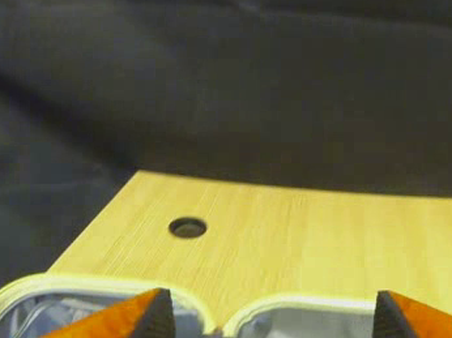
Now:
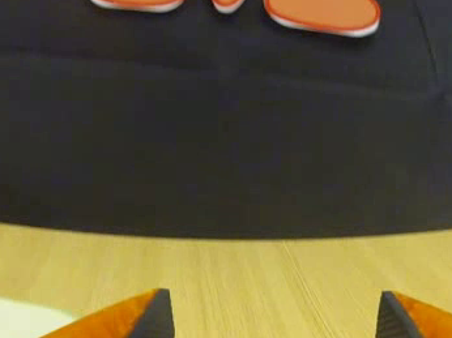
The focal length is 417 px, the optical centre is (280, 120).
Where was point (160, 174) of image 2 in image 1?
[440, 136]
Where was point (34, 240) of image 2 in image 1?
[294, 201]
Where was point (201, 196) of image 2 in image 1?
out of view
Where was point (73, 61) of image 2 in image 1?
[375, 22]
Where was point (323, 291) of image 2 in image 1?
out of view
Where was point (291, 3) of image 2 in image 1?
out of view
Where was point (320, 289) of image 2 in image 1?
out of view
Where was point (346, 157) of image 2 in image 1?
out of view
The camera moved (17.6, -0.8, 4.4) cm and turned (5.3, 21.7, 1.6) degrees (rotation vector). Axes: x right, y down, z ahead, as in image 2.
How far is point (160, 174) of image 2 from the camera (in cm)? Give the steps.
Same point in image 1: (440, 136)
Lens distortion: too large to triangulate
Depth ≈ 57.1 cm
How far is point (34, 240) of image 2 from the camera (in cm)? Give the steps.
Same point in image 1: (294, 201)
Lens distortion: too large to triangulate
Depth ≈ 55.4 cm
